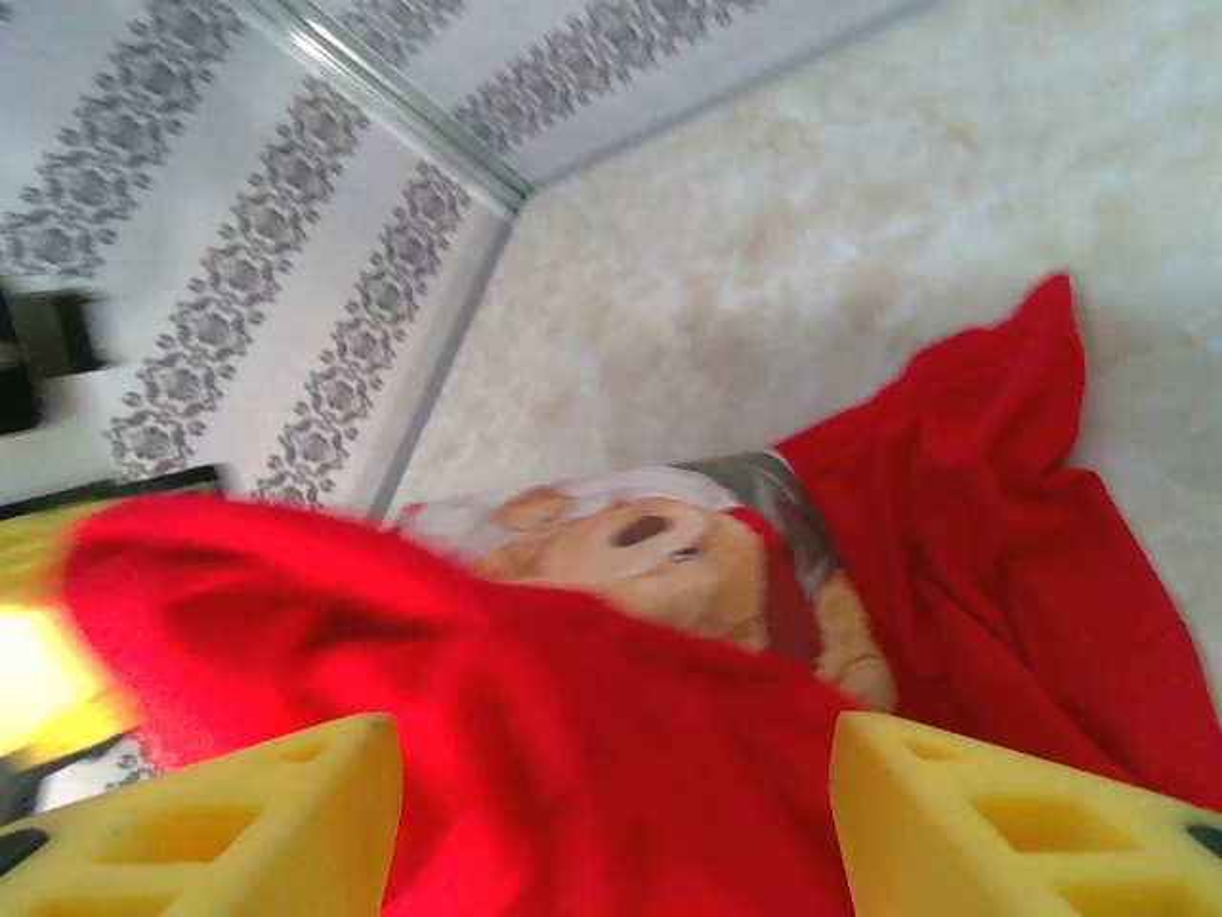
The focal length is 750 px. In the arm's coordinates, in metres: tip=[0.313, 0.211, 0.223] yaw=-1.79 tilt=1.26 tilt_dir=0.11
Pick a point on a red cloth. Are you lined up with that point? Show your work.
Red cloth: pixel (608, 765)
Going straight down, the gripper lands at: (1155, 914)
Offset right in the picture ≈ -0.025 m
Offset up in the picture ≈ 0.009 m
Picture right, in the arm's axes = (cos(yaw), sin(yaw)) = (cos(-1.79), sin(-1.79)) = (-0.217, -0.976)
Picture up, in the arm's axes = (-sin(yaw), cos(yaw)) = (0.976, -0.217)
Move = offset right × picture right + offset up × picture up = -0.025 × (-0.217, -0.976) + 0.009 × (0.976, -0.217) = (0.014, 0.022) m
Target = tip + move = (0.313, 0.211) + (0.014, 0.022) = (0.327, 0.233) m
Distance to move = √(0.014² + 0.022²) = 0.026 m
Lined up (within 0.02 m)? 0.026 ≥ 0.02, so no
